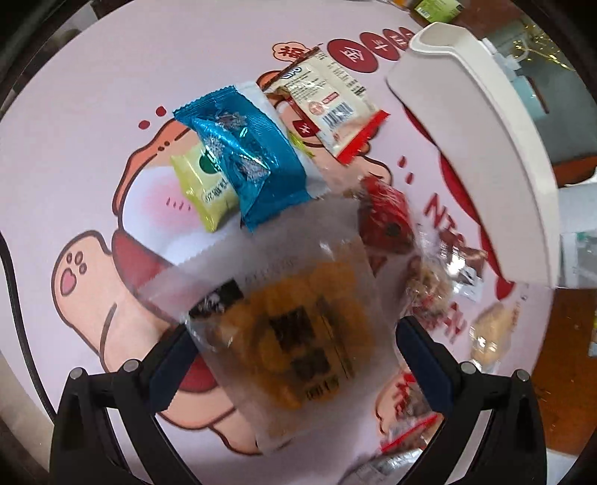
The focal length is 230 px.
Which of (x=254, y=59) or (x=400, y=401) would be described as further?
(x=400, y=401)

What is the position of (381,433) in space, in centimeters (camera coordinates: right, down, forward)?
(7.9, 16.7, 15.3)

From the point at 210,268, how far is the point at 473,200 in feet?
0.82

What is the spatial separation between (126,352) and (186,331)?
0.219 feet

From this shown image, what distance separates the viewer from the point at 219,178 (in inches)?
4.18

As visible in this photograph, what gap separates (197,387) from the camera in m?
0.12

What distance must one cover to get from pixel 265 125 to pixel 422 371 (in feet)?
0.43

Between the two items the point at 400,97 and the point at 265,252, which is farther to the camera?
the point at 400,97

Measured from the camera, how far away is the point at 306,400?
0.10 metres

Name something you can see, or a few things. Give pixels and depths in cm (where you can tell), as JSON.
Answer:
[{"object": "yellow-green packet", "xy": [205, 187], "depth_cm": 10.8}, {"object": "white tray", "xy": [485, 123]}, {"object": "pink cartoon tablecloth", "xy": [93, 93]}, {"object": "blue packet", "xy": [254, 160], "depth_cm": 9.4}, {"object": "red candy", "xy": [388, 220], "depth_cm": 11.9}]

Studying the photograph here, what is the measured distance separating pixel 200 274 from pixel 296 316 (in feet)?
0.14

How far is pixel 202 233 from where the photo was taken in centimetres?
12.2

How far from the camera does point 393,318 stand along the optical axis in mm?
150

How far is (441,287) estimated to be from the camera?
13.2cm

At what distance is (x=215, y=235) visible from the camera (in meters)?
0.12

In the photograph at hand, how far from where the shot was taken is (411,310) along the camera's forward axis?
13.4cm

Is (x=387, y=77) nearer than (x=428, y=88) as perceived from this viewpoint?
No

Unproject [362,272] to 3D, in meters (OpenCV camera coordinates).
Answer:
(0.031, 0.009, 0.105)
